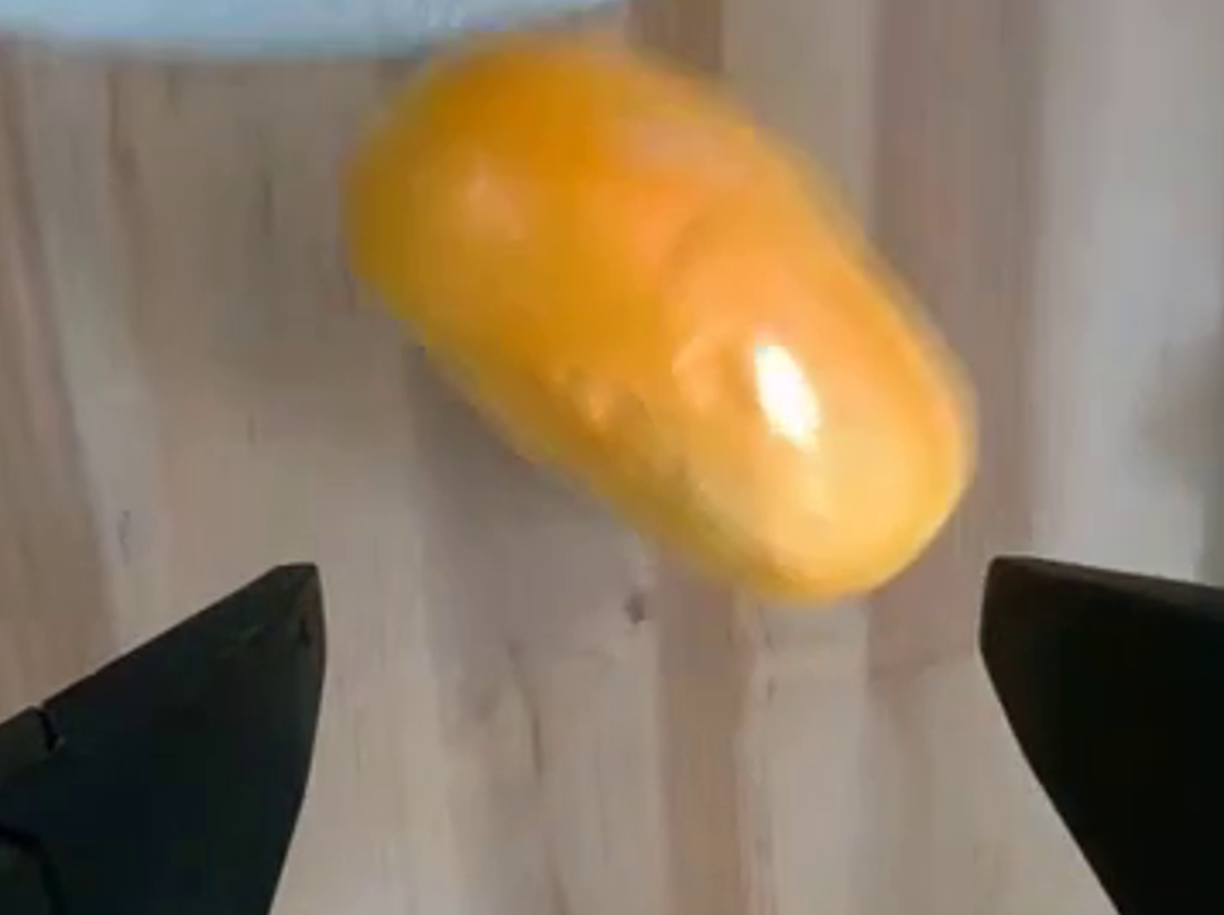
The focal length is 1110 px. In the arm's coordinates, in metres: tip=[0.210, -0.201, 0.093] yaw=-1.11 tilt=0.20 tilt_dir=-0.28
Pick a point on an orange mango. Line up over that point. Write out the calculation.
Orange mango: at (660, 313)
Spot straight below the gripper: (578, 469)
Error right in the image ≈ 0.011 m
Error up in the image ≈ 0.024 m
Image right, in the arm's axes = (cos(yaw), sin(yaw)) = (cos(-1.11), sin(-1.11)) = (0.445, -0.896)
Image up, in the arm's axes = (-sin(yaw), cos(yaw)) = (0.896, 0.445)
Move = error right × image right + error up × image up = 0.011 × (0.445, -0.896) + 0.024 × (0.896, 0.445) = (0.026, 0.001) m
Goal = tip + move = (0.210, -0.201) + (0.026, 0.001) = (0.236, -0.200) m
Length of the move = √(0.026² + 0.001²) = 0.026 m
Lined up before the move (within 0.02 m)? 0.026 ≥ 0.02, so no
